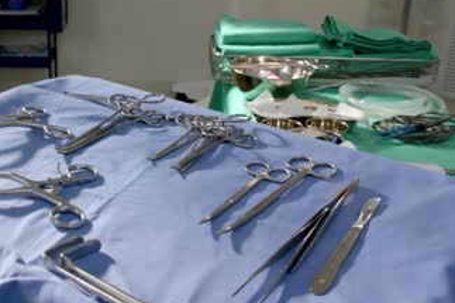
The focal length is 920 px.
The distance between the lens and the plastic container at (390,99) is 6.1 ft.
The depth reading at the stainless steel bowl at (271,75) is 6.1 ft.
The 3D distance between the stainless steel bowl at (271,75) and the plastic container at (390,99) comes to 0.8 ft.
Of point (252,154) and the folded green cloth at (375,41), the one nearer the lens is point (252,154).
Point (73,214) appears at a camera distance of 4.3 ft.
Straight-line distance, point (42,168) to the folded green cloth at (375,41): 3.0 ft.
